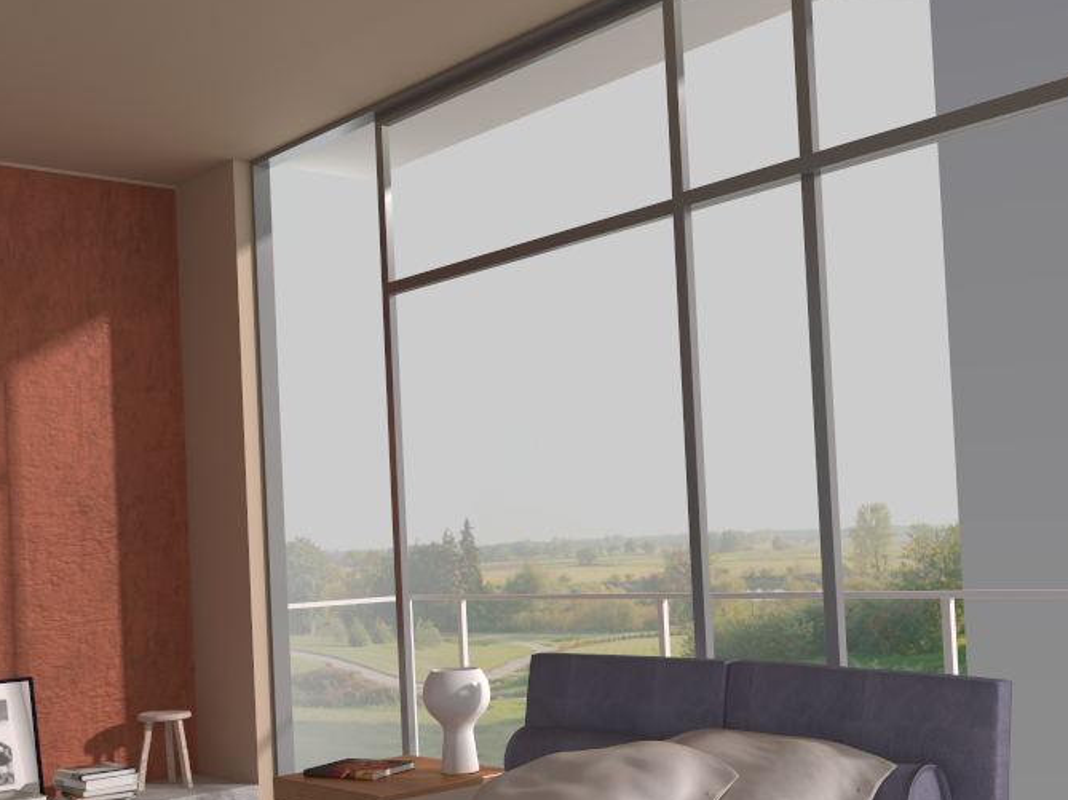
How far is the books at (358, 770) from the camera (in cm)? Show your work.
Endpoints: (306, 769), (412, 769)
Real size ≈ 36.1 cm
Size in pixels = 412 − 306 = 106 px
Focal length ≈ 1420 px
Depth = focal length × real size / size in pixels = 1420 × 36.1 / 106 = 483.6 cm
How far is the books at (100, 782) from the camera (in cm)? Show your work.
Endpoints: (54, 784), (138, 778)
Real size ≈ 36.8 cm
Size in pixels = √((138 − 54)² + (784 − 778)²) = 84 px
Depth = focal length × real size / size in pixels = 1420 × 36.8 / 84 = 622.1 cm
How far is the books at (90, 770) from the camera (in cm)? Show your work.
Endpoints: (54, 775), (135, 768)
Real size ≈ 35.7 cm
Size in pixels = √((135 − 54)² + (775 − 768)²) = 81 px
Depth = focal length × real size / size in pixels = 1420 × 35.7 / 81 = 625.9 cm
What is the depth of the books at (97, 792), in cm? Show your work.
Endpoints: (58, 793), (137, 792)
Real size ≈ 34.3 cm
Size in pixels = √((137 − 58)² + (793 − 792)²) = 79 px
Depth = focal length × real size / size in pixels = 1420 × 34.3 / 79 = 616.5 cm
